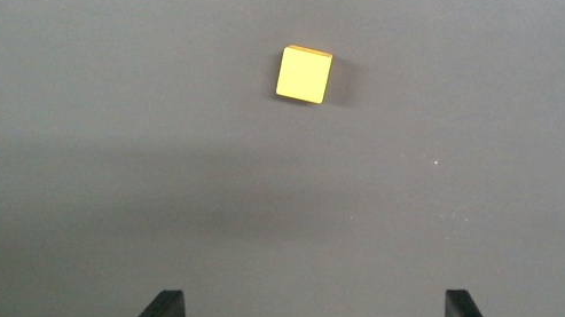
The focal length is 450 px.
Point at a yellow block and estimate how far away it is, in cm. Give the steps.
Location: (305, 66)
Edge pixels: (298, 99), (309, 48)
Span in pixels = sqrt((309 - 298)^2 + (99 - 48)^2) = 52 px
Physical span: about 5.4 cm
Distance = focal length * physical span / span in pixels = 450 * 5.4 / 52 = 46.7 cm
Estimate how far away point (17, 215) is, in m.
0.564
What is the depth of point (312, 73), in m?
0.465
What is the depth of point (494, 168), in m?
0.545
